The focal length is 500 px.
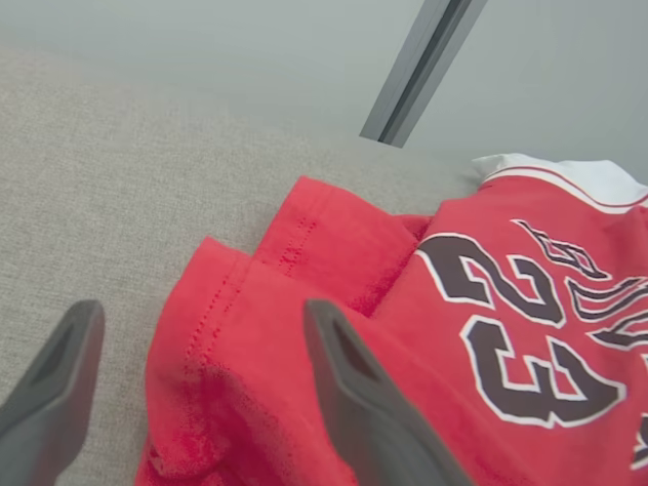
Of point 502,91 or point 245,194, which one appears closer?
point 245,194

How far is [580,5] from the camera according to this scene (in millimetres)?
667

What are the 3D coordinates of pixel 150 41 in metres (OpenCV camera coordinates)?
(-0.208, -0.246, 0.592)

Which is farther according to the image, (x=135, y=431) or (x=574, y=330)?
(x=574, y=330)

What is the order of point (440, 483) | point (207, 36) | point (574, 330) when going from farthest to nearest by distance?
point (207, 36)
point (574, 330)
point (440, 483)

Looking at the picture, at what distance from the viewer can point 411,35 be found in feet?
2.141

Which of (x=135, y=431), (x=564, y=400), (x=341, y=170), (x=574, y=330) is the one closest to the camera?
(x=135, y=431)

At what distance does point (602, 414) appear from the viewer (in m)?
0.213

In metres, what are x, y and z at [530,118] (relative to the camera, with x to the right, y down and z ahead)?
(0.268, -0.164, 0.745)

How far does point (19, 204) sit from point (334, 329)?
176 millimetres

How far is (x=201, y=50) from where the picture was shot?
0.611m

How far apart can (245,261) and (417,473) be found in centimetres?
10.3

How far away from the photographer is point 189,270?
0.149 m

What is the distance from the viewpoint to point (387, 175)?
0.372 m

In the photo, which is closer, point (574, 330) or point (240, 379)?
point (240, 379)

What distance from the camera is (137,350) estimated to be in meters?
0.170

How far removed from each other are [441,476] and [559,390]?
0.575 ft

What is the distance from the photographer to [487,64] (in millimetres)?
696

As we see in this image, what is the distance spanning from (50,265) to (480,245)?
191mm

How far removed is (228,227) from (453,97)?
21.55 inches

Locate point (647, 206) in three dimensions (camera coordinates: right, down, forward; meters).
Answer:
(0.221, -0.024, 0.397)

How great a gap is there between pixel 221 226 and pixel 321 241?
0.051 metres

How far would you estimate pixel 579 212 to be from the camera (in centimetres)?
36.4
